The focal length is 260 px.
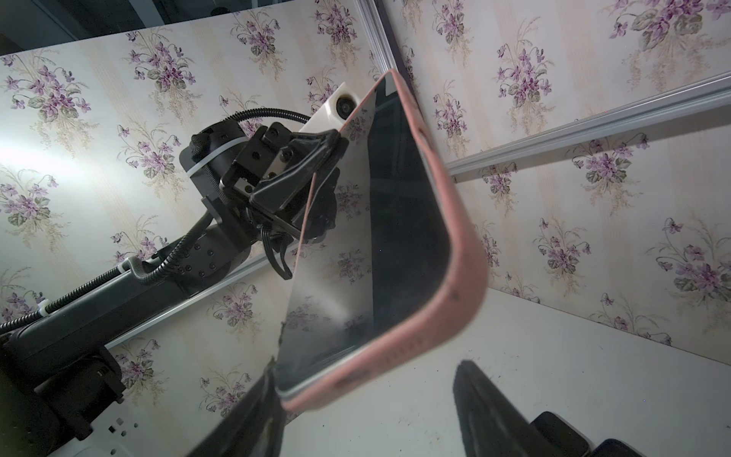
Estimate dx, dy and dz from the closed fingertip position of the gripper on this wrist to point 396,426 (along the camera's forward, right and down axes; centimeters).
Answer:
(42.8, 5.4, 33.1)

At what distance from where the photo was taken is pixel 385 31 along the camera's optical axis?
2.543ft

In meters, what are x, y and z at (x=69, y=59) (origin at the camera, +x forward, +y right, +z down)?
(0.527, -0.619, -0.320)

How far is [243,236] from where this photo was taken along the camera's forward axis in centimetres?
27.4

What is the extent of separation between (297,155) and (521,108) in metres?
0.564

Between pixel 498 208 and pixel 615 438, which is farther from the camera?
pixel 498 208

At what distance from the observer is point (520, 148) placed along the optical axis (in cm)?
52.1

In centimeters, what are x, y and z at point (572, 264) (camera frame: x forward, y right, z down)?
(58.0, 45.6, 8.0)

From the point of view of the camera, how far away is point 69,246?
1.754ft

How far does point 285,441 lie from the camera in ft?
1.988

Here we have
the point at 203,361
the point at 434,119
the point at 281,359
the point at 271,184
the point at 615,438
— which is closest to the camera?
the point at 281,359

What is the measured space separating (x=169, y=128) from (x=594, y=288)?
100.6 cm

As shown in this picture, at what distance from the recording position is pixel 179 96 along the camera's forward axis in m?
0.601

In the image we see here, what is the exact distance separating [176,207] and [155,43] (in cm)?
34.7

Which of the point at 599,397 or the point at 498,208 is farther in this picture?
the point at 498,208

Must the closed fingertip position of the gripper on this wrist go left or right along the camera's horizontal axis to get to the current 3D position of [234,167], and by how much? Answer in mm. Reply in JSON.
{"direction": "left", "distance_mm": 110}

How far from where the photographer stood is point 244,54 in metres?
0.652

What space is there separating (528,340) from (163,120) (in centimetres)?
95.2

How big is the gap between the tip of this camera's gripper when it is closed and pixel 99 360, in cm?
40.1

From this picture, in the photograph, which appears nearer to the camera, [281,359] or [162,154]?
[281,359]

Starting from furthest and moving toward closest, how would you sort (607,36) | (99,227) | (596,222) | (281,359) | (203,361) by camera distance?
1. (203,361)
2. (99,227)
3. (596,222)
4. (607,36)
5. (281,359)

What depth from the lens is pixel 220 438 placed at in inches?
2.37

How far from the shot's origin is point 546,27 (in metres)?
0.472

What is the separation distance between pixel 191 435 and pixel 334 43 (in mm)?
1038

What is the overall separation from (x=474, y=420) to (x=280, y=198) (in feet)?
0.547

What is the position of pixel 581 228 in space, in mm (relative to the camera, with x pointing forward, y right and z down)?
(544, 446, 4)

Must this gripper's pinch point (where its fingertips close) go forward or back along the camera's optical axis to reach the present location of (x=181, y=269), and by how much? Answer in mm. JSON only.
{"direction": "forward", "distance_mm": 166}
